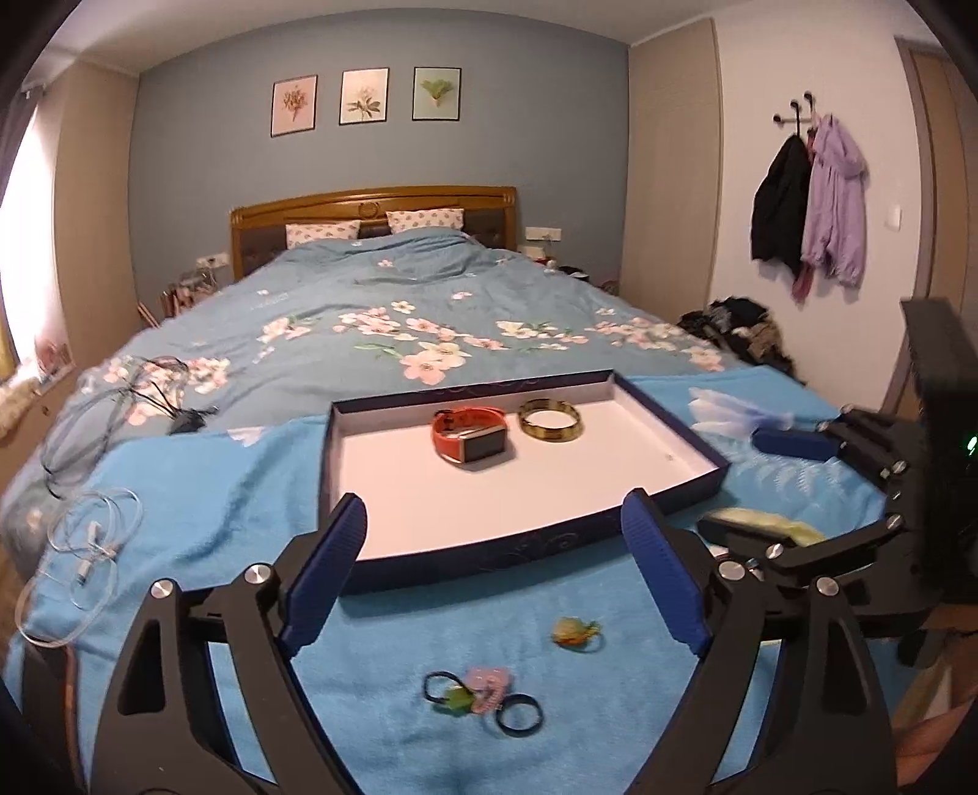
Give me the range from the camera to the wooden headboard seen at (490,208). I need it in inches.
approximately 82.7 in

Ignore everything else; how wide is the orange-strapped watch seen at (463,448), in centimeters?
approximately 6.2 cm

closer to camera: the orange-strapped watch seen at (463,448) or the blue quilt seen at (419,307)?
the orange-strapped watch

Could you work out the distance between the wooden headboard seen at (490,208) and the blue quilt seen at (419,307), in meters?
approximately 1.463 m

